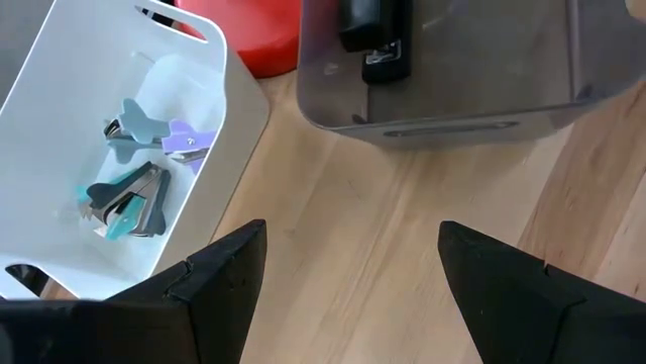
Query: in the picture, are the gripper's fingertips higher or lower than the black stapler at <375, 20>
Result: Lower
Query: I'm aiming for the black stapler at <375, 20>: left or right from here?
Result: Right
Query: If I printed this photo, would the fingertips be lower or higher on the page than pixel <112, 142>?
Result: Lower
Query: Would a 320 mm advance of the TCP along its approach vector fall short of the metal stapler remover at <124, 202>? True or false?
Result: False
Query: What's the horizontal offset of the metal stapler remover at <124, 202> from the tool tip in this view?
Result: Left 164 mm
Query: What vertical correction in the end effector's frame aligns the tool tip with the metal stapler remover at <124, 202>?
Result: Down 42 mm
